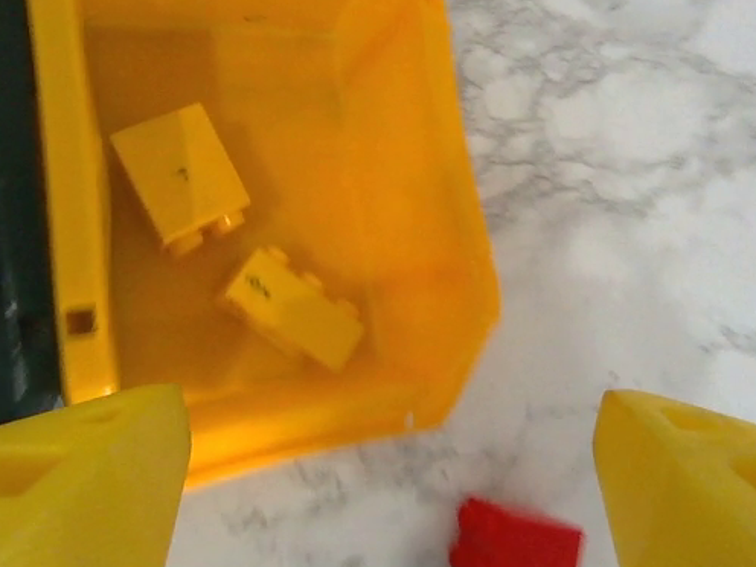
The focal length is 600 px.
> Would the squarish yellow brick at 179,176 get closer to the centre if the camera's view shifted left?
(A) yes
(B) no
A
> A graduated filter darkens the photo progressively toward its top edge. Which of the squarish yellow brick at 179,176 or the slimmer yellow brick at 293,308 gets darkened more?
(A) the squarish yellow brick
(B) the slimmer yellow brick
A
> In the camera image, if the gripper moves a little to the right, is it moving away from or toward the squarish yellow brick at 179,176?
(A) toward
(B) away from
B
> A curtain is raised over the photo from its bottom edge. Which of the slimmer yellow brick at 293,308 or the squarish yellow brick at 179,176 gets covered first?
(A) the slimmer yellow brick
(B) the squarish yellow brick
A
